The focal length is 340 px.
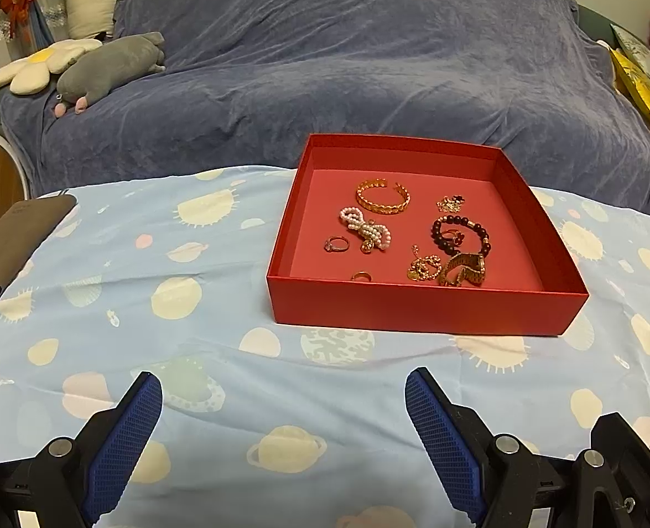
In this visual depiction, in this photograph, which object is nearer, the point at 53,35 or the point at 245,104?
the point at 245,104

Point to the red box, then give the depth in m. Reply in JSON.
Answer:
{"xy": [427, 303], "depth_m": 0.219}

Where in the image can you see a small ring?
[337, 244]

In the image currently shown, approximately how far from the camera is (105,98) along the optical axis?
0.826 m

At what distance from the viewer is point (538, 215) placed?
11.13 inches

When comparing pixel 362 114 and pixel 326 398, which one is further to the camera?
pixel 362 114

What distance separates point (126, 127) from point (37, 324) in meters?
0.741

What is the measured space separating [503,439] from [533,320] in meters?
0.189

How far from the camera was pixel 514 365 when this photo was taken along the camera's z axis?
21.7 centimetres

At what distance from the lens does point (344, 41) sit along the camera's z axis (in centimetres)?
95.7

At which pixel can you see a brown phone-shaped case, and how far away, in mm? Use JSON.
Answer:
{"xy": [12, 250], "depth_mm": 299}

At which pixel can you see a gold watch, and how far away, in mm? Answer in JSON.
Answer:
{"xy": [463, 269], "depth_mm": 278}

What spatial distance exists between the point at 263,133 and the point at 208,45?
607 millimetres

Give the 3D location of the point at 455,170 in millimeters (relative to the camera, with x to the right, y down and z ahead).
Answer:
(164, -116, 396)

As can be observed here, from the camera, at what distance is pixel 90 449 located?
0.184 ft

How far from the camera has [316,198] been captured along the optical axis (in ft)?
1.211

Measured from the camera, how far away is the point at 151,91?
0.807m

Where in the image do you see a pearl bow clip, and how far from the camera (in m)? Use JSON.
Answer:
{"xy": [365, 229], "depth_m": 0.310}

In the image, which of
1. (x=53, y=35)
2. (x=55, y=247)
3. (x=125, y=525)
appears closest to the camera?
(x=125, y=525)

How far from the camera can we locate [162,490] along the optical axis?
0.152 meters

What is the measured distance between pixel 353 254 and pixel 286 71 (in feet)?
2.525

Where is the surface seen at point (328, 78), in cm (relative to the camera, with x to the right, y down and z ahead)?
(2.0, -46.7, 77.5)

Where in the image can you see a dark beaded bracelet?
(456, 237)
